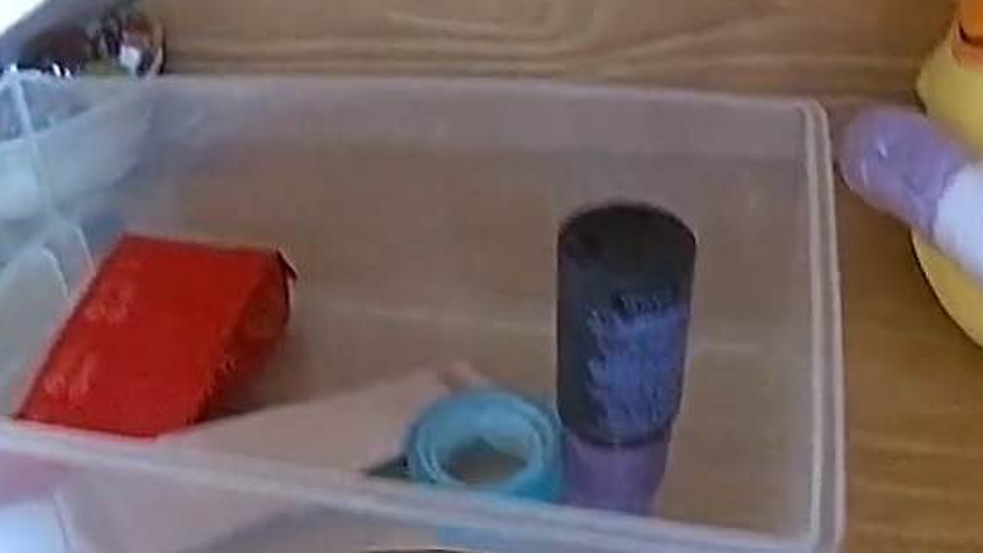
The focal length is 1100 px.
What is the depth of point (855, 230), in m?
0.355
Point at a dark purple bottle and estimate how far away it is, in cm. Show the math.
Position in the image: (623, 328)
Endpoints: (556, 352), (686, 361)
Apparent size = √((686 - 556)² + (361 - 352)²) = 130 px
Actual size ≈ 2.5 cm
Distance = focal length × actual size / apparent size = 1100 × 2.5 / 130 = 21.2 cm
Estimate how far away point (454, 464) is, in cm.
26.2
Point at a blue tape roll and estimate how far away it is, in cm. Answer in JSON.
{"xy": [484, 448], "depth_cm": 26.6}
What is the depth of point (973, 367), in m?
0.295
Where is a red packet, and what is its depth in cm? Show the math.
Position in the image: (151, 328)
Endpoints: (60, 328), (275, 352)
Apparent size = √((275 - 60)² + (352 - 328)²) = 216 px
Actual size ≈ 6.5 cm
Distance = focal length × actual size / apparent size = 1100 × 6.5 / 216 = 33.1 cm
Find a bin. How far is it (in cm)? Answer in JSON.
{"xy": [811, 328], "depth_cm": 20.4}
